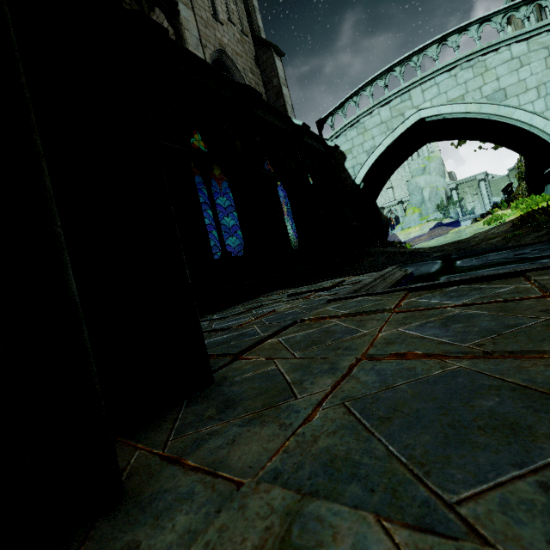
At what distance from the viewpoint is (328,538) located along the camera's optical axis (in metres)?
0.44

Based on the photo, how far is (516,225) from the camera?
30.8ft

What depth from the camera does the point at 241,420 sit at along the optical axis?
0.96 m

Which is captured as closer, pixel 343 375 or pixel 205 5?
pixel 343 375

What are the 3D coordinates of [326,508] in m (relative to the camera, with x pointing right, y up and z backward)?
(0.09, -0.42, -0.50)

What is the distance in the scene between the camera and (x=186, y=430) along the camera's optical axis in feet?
3.25

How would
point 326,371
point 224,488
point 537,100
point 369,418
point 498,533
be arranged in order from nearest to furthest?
point 498,533, point 224,488, point 369,418, point 326,371, point 537,100

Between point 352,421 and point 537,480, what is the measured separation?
40 centimetres

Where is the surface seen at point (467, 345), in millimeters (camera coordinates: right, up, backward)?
(793, -288, -1131)

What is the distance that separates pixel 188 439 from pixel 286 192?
34.1 ft

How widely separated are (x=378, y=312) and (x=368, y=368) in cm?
95

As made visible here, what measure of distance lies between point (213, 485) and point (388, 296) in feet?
7.24

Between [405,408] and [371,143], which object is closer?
[405,408]

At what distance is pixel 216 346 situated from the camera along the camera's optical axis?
6.95 feet

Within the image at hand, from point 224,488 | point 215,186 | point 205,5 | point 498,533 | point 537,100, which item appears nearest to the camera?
point 498,533

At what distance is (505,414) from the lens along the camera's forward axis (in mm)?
679

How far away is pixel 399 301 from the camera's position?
219 centimetres

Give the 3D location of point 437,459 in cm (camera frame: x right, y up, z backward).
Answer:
(35, -39, -58)

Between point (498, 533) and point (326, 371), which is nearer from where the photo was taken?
point (498, 533)

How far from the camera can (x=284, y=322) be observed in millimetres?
2430

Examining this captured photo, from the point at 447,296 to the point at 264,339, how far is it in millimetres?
1396

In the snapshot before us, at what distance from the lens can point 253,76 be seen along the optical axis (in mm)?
14633

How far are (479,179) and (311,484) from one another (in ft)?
167
